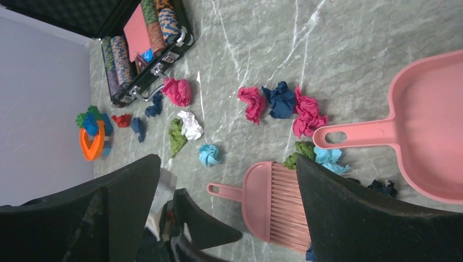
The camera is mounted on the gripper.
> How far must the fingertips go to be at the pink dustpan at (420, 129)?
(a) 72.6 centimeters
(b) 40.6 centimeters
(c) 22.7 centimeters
c
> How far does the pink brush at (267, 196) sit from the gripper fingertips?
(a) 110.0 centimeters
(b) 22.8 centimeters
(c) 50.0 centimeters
b
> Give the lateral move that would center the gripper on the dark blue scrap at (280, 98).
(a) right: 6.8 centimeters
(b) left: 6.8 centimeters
a
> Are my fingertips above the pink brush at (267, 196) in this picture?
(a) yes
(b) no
a
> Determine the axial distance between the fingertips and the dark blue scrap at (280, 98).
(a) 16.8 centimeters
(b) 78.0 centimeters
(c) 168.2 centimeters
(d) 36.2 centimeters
a
